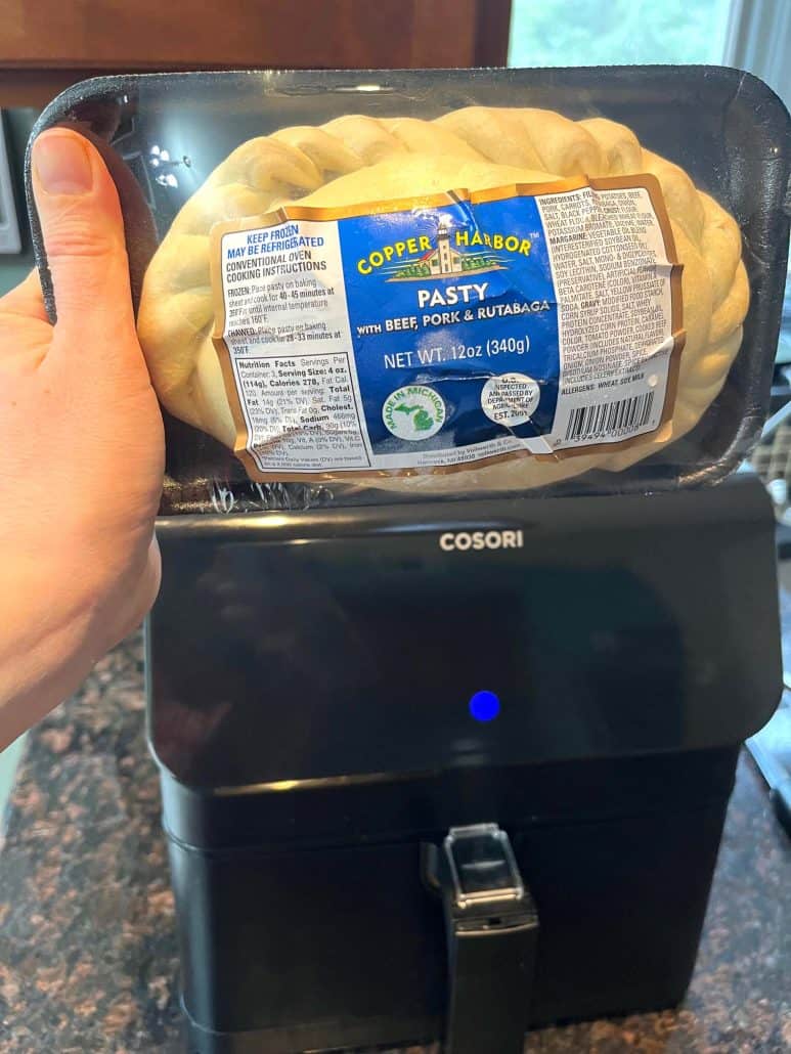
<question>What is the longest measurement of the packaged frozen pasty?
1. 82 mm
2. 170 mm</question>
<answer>2</answer>
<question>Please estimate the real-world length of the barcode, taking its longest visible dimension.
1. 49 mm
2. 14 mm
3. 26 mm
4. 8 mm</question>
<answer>3</answer>
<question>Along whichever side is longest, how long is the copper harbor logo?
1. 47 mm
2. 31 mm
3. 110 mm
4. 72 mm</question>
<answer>1</answer>
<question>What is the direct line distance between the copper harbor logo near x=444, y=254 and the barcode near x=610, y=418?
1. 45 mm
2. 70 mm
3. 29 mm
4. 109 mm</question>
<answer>2</answer>
